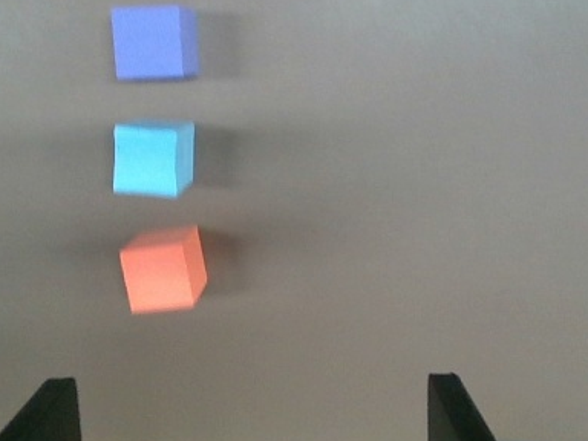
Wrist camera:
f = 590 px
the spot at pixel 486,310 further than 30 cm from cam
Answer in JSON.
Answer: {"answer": true}
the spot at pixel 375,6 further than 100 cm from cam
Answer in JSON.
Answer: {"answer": false}
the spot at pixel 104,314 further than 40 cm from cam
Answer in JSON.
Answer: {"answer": true}
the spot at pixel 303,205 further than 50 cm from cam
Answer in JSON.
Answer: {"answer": true}
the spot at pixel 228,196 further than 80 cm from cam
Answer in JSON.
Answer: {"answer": false}
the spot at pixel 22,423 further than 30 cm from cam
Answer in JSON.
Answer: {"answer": false}
